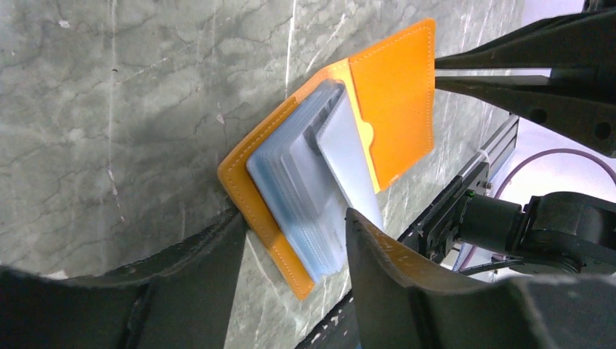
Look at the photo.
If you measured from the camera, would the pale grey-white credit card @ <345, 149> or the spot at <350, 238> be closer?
The spot at <350, 238>.
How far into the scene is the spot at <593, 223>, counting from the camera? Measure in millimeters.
Roughly 292 mm.
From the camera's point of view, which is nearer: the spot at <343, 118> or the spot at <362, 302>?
The spot at <362, 302>.
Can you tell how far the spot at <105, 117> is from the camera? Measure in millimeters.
Roughly 104 mm.
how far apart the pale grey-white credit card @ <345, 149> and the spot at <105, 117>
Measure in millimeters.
Roughly 102 mm.
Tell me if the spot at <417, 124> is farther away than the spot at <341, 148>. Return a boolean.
True
